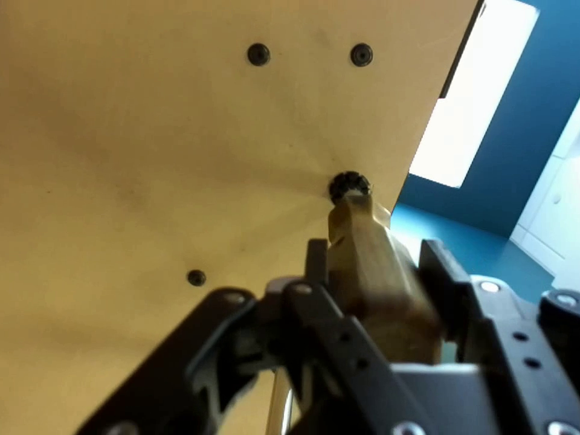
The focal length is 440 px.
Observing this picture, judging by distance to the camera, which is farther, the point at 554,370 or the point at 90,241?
the point at 90,241

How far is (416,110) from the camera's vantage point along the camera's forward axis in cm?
29.5

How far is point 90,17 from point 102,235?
15.3cm

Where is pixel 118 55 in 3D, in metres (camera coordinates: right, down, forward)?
(-0.115, -0.109, 0.299)

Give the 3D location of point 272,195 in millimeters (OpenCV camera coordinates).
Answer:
(-13, -16, 321)

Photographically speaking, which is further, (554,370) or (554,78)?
(554,78)

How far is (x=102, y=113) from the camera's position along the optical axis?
311mm

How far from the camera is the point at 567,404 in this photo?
75mm

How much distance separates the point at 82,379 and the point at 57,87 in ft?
0.806

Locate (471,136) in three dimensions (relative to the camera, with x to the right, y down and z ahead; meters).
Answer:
(1.271, -0.565, 3.101)

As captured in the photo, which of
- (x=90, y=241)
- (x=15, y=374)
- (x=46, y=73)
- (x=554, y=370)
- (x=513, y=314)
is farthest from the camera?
(x=15, y=374)

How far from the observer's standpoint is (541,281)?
2637mm

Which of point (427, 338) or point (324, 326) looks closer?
point (324, 326)

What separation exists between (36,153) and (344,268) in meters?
0.272

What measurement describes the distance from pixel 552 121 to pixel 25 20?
133.63 inches

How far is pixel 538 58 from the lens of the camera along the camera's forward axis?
2.920 m

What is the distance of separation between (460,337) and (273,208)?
204 mm

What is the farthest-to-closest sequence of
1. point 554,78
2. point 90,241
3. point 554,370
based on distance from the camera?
point 554,78 → point 90,241 → point 554,370

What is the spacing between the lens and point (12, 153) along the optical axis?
12.75 inches

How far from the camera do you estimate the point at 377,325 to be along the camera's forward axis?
4.98 inches

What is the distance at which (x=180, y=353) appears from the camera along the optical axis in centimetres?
9.8

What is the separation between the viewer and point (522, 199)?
125.22 inches

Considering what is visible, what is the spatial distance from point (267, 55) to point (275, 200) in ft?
0.326
